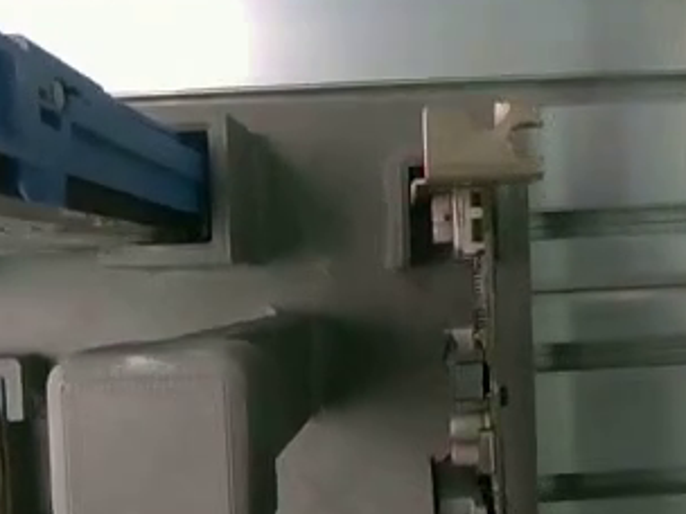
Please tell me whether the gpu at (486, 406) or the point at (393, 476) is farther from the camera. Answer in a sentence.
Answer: The more distant is the point at (393, 476).
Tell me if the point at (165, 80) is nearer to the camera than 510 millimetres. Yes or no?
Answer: yes
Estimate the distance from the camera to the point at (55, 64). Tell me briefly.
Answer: About 148 millimetres.
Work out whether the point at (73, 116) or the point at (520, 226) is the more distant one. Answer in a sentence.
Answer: The point at (520, 226) lies farther out.
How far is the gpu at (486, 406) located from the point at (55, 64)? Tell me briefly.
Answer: Approximately 104 millimetres.
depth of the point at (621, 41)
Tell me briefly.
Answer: About 261 millimetres.
